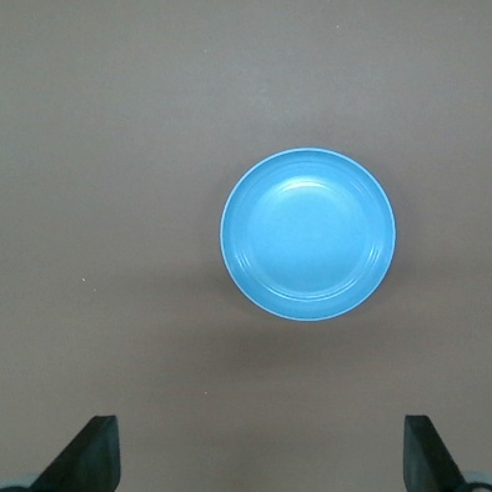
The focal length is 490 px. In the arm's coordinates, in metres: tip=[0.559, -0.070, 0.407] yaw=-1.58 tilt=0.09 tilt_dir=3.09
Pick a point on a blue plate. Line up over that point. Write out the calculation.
Blue plate: at (307, 225)
Where the gripper would land: (285, 235)
Offset right in the picture ≈ 0.026 m
Offset up in the picture ≈ 0.011 m
Picture right, in the arm's axes = (cos(yaw), sin(yaw)) = (cos(-1.58), sin(-1.58)) = (-0.009, -1.000)
Picture up, in the arm's axes = (-sin(yaw), cos(yaw)) = (1.000, -0.009)
Move = offset right · picture right + offset up · picture up = 0.026 · (-0.009, -1.000) + 0.011 · (1.000, -0.009) = (0.011, -0.026) m
Goal = tip + move = (0.559, -0.070) + (0.011, -0.026) = (0.570, -0.096) m
Length of the move = √(0.011² + (-0.026)²) = 0.028 m
Already lined up (within 0.02 m)? 0.028 ≥ 0.02, so no
